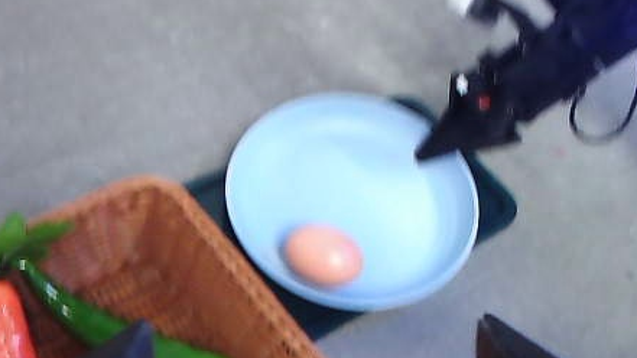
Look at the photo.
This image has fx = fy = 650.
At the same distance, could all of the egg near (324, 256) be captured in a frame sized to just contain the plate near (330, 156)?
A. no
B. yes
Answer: B
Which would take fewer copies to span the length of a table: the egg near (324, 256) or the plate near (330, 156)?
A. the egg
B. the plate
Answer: B
